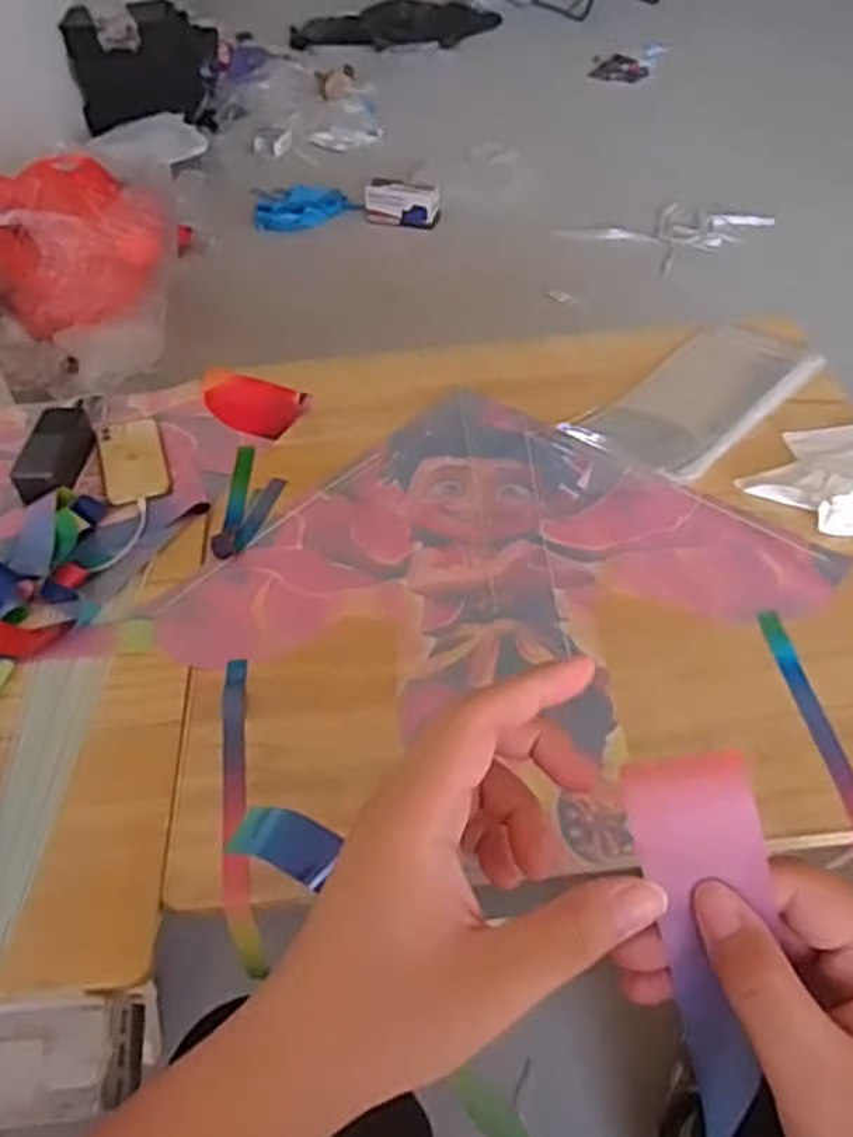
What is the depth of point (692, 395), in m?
1.114
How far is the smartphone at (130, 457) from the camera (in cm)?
109.9
